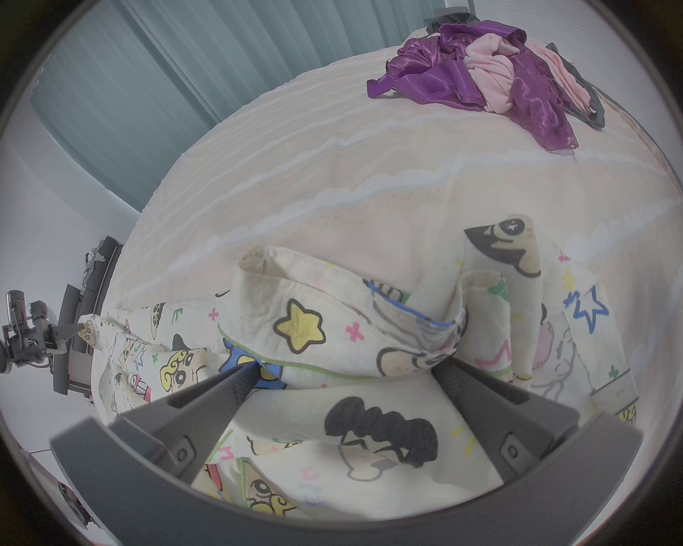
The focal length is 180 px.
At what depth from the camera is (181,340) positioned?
104 mm

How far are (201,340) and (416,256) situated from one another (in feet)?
0.468

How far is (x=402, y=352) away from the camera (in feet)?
0.203

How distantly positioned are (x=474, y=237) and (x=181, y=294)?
0.755ft

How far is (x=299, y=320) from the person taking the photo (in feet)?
0.249

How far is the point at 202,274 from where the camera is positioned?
0.140m

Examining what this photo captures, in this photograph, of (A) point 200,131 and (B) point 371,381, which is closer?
(B) point 371,381

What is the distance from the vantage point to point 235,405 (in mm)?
64

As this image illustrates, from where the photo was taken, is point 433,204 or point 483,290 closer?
point 483,290

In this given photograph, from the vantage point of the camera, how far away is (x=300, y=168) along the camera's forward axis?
0.499ft

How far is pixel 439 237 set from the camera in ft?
0.282

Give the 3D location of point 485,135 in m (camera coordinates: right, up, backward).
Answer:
(0.118, 0.112, -0.103)

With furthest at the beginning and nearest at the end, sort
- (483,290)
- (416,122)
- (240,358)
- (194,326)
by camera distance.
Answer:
(416,122) → (194,326) → (240,358) → (483,290)

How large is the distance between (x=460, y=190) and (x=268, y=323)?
0.408 feet

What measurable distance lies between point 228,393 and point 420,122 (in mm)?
233

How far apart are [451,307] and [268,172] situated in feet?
0.653

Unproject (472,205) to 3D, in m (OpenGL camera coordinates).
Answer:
(0.073, 0.038, -0.086)

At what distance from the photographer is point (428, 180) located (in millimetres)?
101

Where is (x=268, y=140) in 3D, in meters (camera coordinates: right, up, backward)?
(-0.107, 0.197, -0.225)

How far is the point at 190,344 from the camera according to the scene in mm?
103

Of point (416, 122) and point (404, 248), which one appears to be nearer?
point (404, 248)

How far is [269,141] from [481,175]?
0.265 metres

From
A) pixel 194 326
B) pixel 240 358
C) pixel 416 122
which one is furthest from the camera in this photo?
pixel 416 122
